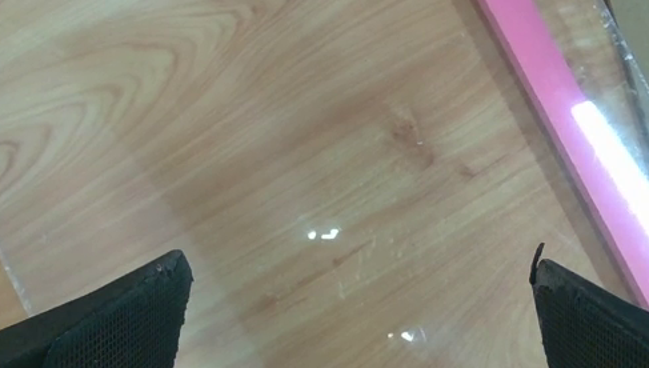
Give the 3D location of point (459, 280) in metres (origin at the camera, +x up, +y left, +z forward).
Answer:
(-0.047, -0.065, 0.272)

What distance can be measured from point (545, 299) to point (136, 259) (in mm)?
197

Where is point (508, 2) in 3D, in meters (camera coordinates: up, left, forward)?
(0.087, -0.088, 0.270)

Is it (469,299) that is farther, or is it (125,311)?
(469,299)

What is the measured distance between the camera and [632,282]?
25.9 cm

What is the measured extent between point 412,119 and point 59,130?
16.8cm

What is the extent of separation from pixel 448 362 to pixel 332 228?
0.275 ft

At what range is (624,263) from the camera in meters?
0.259

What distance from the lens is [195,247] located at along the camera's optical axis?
273 millimetres

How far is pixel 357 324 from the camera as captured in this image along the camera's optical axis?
0.270 m

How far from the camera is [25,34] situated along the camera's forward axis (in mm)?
282

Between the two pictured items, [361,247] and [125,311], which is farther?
[361,247]

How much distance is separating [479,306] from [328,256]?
0.250 feet

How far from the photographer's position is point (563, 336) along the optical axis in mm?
122

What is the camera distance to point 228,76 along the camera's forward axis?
282mm

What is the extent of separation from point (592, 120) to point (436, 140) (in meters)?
0.074

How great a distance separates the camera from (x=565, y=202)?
277mm

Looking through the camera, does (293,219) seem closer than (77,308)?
No

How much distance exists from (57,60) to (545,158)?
0.240 metres

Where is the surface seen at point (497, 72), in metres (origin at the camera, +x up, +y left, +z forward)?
(0.056, -0.087, 0.283)

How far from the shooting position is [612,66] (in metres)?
0.284
